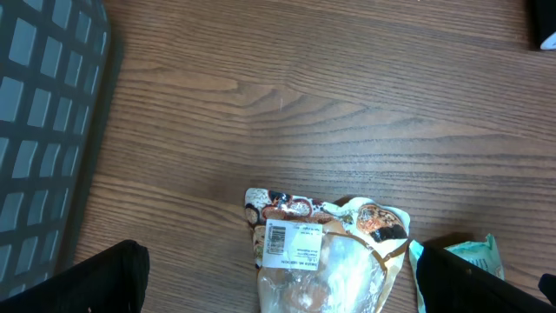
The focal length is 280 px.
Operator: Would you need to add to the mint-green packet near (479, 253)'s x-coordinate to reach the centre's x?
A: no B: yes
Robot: A: no
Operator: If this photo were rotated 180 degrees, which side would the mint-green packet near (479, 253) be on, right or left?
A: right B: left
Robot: B: left
